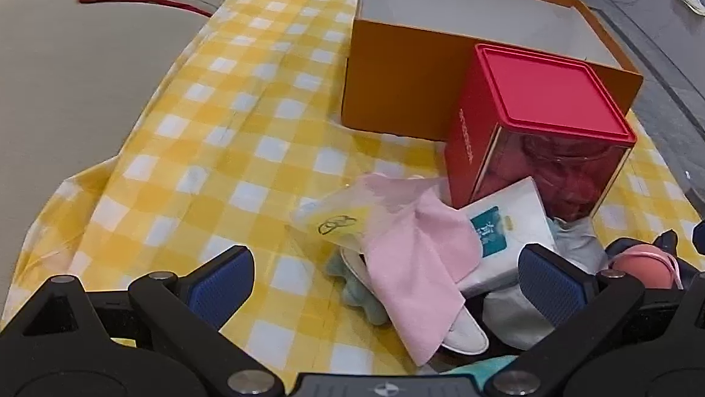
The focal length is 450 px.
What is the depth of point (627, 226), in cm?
39.2
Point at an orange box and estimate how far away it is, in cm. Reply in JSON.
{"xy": [408, 7], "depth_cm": 58.0}
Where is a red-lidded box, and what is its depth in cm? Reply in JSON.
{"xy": [539, 117], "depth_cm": 31.0}
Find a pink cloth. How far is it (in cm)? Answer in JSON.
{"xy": [429, 245], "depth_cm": 30.5}
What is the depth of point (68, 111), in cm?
40.0
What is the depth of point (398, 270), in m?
0.280
